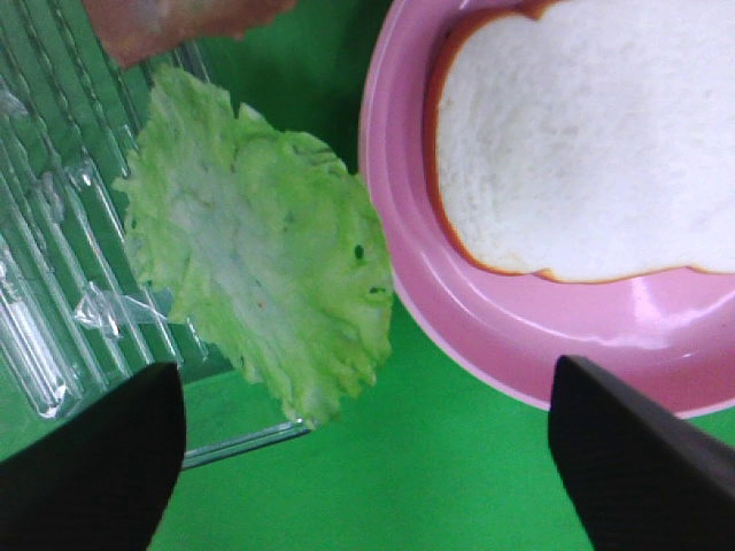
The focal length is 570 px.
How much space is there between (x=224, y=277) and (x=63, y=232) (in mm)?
78

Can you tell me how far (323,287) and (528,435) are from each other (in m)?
0.144

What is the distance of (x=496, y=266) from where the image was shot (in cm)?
20.6

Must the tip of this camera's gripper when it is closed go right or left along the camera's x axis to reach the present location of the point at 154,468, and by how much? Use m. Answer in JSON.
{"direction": "left", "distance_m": 0.038}

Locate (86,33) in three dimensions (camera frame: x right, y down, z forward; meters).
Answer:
(-0.098, -0.076, 0.201)

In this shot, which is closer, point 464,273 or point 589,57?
point 589,57

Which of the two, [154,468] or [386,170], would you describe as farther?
[386,170]

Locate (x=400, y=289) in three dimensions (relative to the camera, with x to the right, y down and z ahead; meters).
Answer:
(0.012, 0.014, 0.198)

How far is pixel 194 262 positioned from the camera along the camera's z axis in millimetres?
195

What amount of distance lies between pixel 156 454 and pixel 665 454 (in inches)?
3.33

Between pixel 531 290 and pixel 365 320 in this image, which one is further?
pixel 531 290

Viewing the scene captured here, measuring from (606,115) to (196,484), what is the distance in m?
0.222

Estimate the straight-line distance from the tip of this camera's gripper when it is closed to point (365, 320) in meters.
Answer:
0.037

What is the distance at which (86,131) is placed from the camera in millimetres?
209

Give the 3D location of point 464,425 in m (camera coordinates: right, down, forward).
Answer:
(0.043, 0.077, 0.249)

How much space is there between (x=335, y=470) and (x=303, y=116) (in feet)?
0.503

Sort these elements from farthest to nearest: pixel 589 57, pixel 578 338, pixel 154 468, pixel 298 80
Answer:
pixel 578 338 > pixel 298 80 > pixel 589 57 > pixel 154 468

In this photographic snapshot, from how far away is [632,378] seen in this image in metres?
0.227

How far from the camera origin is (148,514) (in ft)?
0.335

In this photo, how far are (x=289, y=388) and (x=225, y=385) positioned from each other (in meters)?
0.065

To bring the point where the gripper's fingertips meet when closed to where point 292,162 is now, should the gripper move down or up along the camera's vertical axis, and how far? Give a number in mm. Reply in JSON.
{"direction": "up", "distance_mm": 55}

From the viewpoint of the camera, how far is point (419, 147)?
20.4 centimetres

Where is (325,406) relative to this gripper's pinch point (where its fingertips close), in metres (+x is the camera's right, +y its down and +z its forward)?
(-0.012, 0.017, 0.055)

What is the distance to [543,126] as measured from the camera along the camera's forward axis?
19.0 centimetres

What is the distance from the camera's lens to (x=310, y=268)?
0.520 ft

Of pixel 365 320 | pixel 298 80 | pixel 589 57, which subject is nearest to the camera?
pixel 365 320

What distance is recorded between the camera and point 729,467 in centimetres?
7.7
